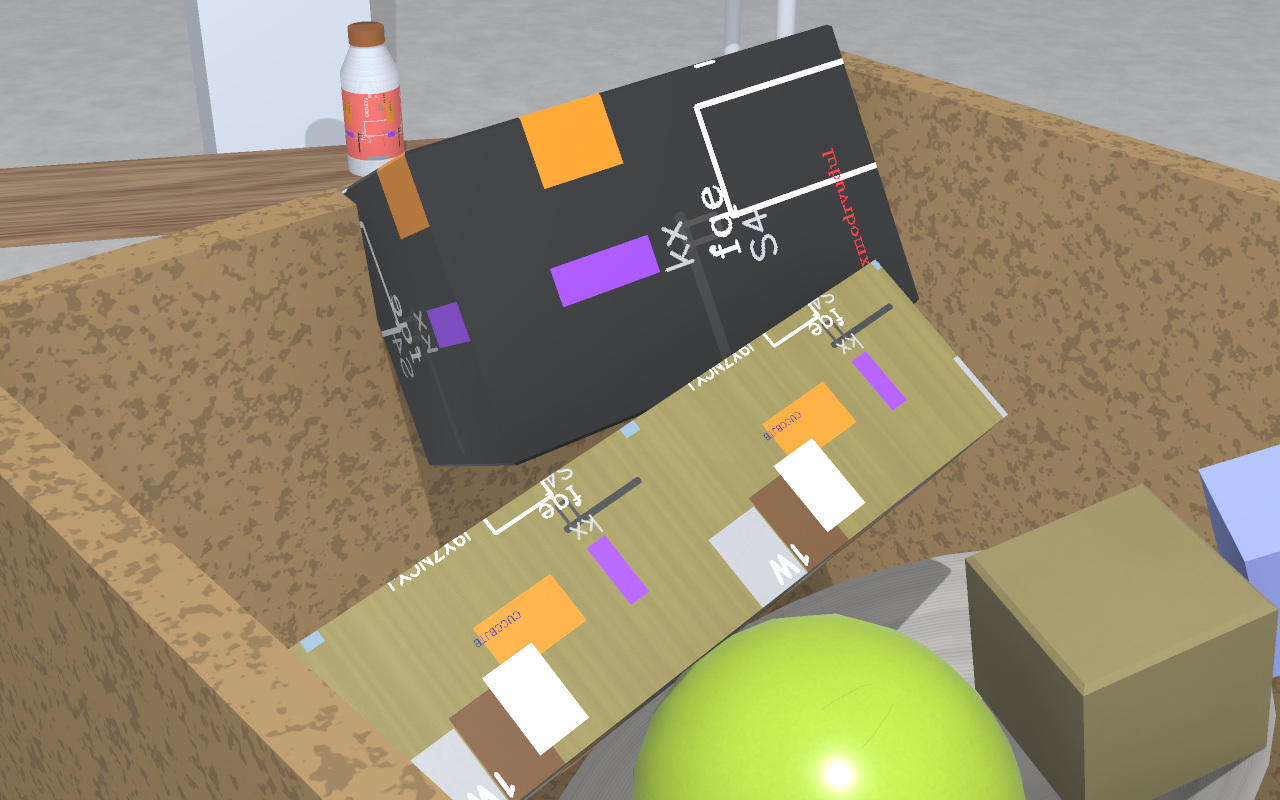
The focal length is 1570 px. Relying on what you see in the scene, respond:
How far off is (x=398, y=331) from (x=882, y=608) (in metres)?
0.161

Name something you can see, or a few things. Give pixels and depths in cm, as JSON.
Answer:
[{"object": "box", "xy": [654, 544], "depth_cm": 33.0}]

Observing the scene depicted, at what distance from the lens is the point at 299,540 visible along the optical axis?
0.411m

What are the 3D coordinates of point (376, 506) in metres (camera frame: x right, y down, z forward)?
(-0.071, 0.029, 0.425)

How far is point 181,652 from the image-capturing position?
0.760ft

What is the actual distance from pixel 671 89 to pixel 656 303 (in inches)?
2.02

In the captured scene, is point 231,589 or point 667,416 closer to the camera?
point 667,416

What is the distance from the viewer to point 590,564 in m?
0.323

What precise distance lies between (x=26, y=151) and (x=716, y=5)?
160.6 cm

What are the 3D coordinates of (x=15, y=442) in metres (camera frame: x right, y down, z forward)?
(-0.113, 0.008, 0.284)

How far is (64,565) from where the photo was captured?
0.262m

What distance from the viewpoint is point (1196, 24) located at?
353.8 centimetres

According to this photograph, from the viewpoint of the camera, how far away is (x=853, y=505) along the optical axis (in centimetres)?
34.9

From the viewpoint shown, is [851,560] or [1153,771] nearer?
[1153,771]

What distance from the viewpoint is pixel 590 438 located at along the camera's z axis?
1.549ft

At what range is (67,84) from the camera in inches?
123.15

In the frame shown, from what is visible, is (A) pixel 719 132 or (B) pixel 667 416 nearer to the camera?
(B) pixel 667 416

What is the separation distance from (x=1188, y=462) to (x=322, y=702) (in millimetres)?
289
